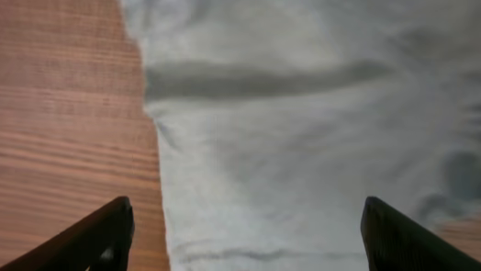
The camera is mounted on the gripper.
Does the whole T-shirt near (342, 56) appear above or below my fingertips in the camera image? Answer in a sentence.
The whole T-shirt near (342, 56) appears above the fingertips in the camera image.
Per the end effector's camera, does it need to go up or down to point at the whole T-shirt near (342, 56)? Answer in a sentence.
Move the hand up.
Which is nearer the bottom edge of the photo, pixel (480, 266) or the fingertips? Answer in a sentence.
Pixel (480, 266) is closer to the bottom edge than the fingertips.
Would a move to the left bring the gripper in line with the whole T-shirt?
no
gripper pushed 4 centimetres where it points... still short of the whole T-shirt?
yes
